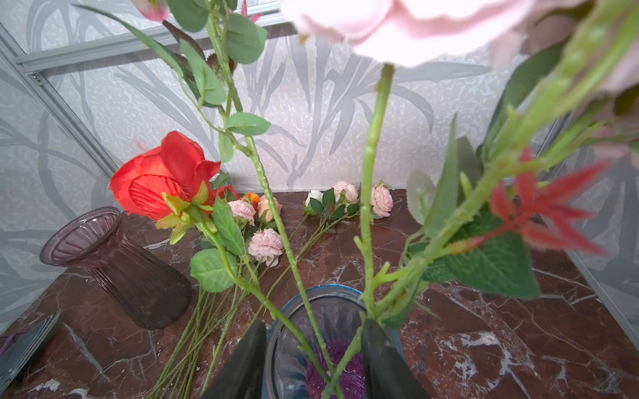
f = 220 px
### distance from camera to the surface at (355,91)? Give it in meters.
I'd estimate 0.490 m.

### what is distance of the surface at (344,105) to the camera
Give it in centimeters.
The camera is 51.3 cm from the surface at (344,105).

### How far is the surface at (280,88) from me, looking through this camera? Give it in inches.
20.2 in from the camera.

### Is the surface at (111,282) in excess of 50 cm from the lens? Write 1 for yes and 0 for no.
0

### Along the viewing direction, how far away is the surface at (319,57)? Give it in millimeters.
461 mm, roughly.

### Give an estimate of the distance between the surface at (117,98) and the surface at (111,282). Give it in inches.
Somewhere around 19.3 in.

